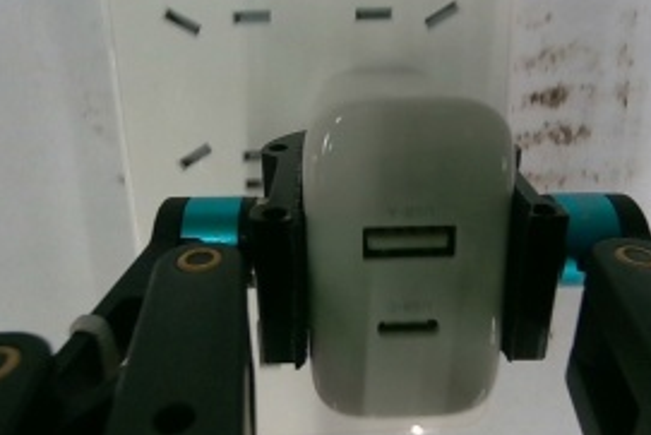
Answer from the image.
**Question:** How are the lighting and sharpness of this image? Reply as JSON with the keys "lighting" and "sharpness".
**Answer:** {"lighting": "somewhat dim, with small bright reflections", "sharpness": "slightly soft, with fine details hard to read"}

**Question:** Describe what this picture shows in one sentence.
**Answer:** A black gripper with teal parts holds a white charger with two ports above a pale surface that has short dark slots or marks and some brownish stains.

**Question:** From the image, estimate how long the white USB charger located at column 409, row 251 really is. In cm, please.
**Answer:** 6.6

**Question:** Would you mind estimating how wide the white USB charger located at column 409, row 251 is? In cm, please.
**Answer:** 3.2

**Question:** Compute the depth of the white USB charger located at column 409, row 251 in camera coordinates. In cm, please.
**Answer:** 8.3

